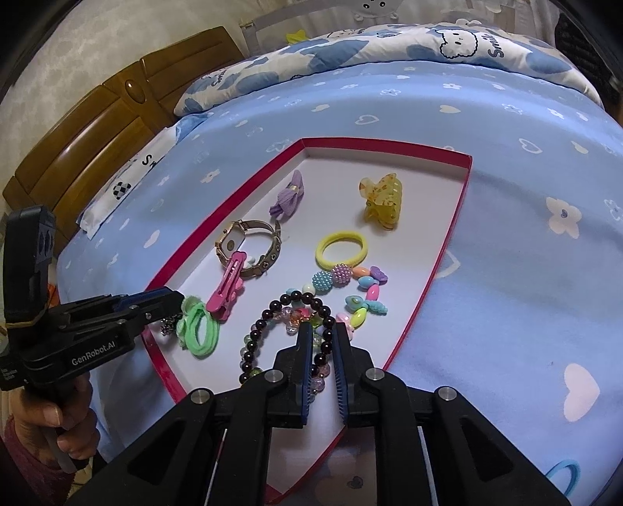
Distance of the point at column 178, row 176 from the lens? 18.3 in from the camera.
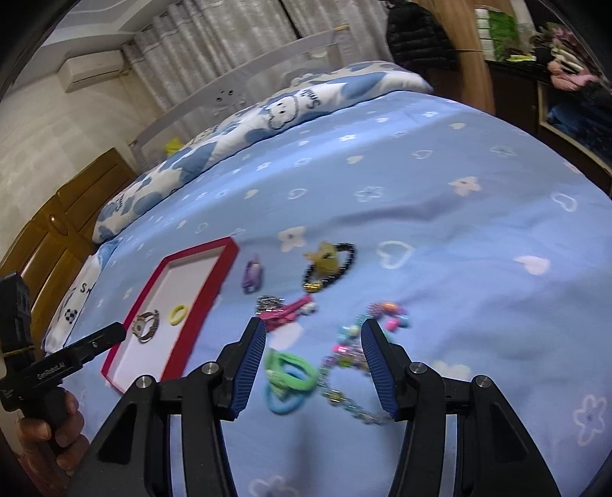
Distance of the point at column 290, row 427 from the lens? 5.9 in from the camera.
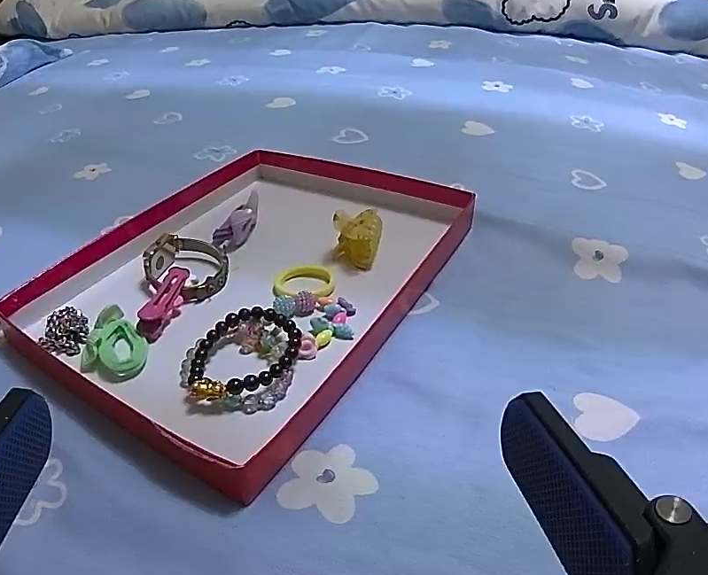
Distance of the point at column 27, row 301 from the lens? 12.4 in from the camera.
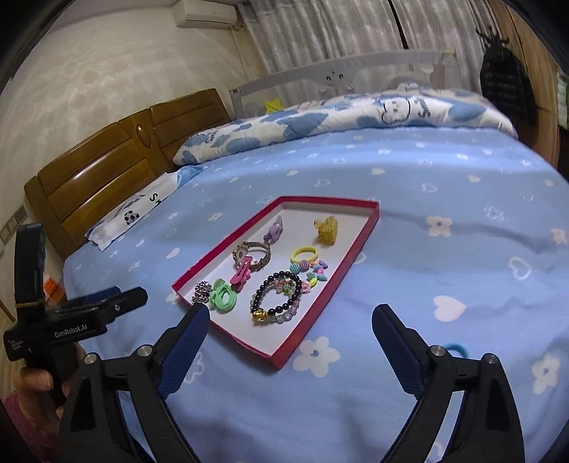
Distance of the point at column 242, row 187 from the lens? 25.6 in from the camera.
